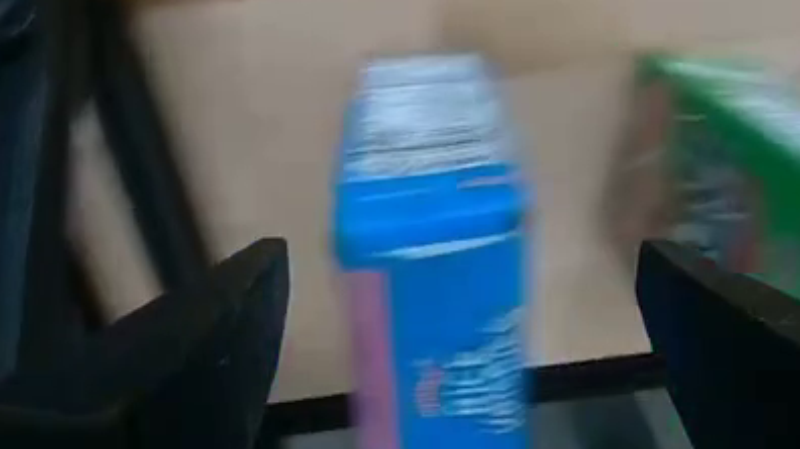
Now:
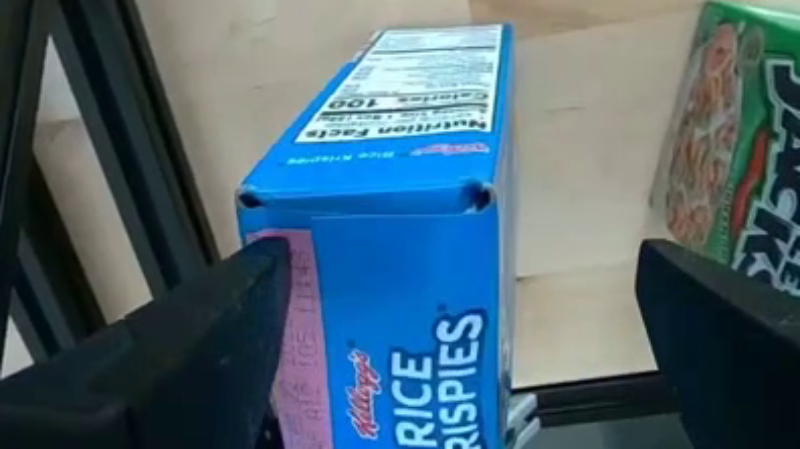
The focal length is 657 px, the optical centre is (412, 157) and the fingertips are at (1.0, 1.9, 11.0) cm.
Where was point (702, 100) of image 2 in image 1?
[636, 139]
